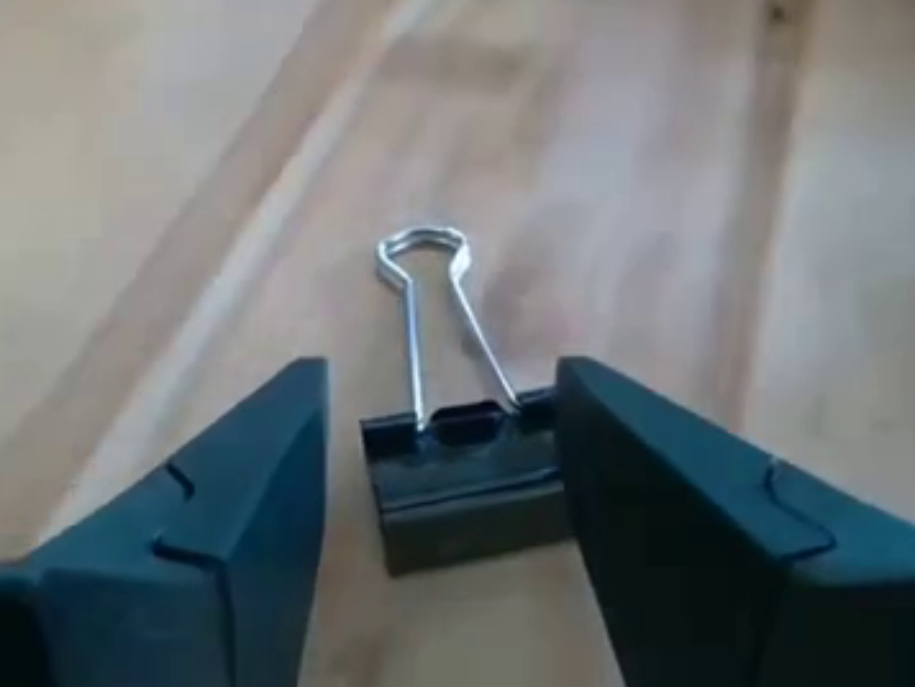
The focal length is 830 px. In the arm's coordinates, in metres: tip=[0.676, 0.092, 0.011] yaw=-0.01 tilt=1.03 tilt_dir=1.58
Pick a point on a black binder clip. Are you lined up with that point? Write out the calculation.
Black binder clip: at (457, 457)
Where the gripper would land, going straight down: (452, 408)
Gap right in the picture ~ 0.001 m
Gap up in the picture ~ -0.007 m
Picture right, in the arm's axes = (cos(yaw), sin(yaw)) = (cos(-0.01), sin(-0.01)) = (1.000, -0.010)
Picture up, in the arm's axes = (-sin(yaw), cos(yaw)) = (0.010, 1.000)
Move = gap right * picture right + gap up * picture up = 0.001 * (1.000, -0.010) + (-0.007) * (0.010, 1.000) = (0.001, -0.007) m
New position = tip + move = (0.676, 0.092) + (0.001, -0.007) = (0.677, 0.085) m
Length of the move = sqrt(0.001**2 + (-0.007)**2) = 0.007 m
Lined up (within 0.02 m)? 0.007 < 0.02, so yes
